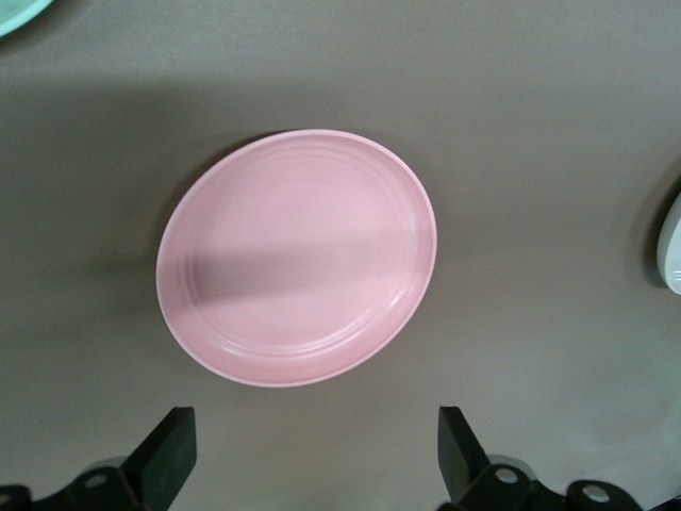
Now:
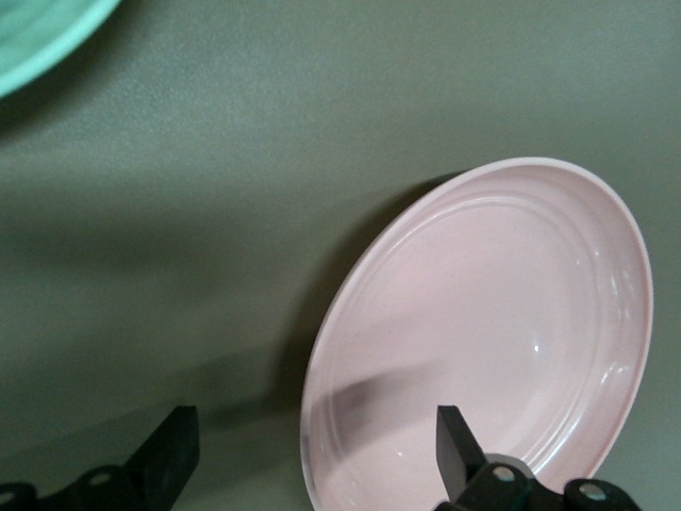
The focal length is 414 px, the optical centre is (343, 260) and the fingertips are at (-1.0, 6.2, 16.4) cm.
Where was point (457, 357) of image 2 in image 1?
[295, 255]
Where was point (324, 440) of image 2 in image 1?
[182, 290]
